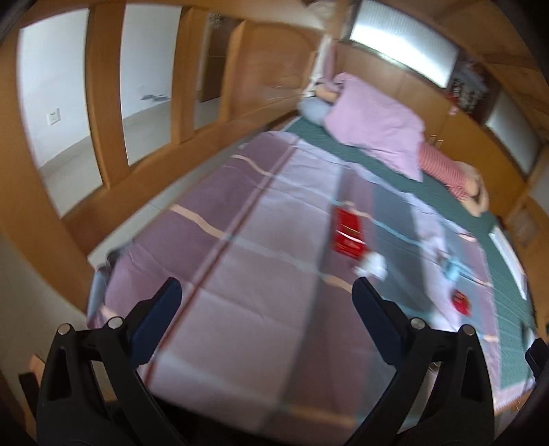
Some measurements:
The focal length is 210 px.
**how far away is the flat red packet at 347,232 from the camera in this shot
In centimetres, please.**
Depth: 36.2 centimetres.

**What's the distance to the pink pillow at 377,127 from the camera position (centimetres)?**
That's 72.0 centimetres.

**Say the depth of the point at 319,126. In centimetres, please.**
Roughly 83.0 centimetres.

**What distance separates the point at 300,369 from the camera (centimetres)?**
Roughly 21.4 centimetres from the viewpoint.

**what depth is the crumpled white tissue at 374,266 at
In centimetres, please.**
Estimated at 31.9 centimetres.

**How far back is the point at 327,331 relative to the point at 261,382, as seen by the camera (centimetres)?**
The point at 327,331 is farther by 6.1 centimetres.

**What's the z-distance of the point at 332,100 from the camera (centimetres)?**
Roughly 81.9 centimetres from the viewpoint.

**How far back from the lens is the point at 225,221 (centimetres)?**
The camera is 35.3 centimetres from the point at 225,221.

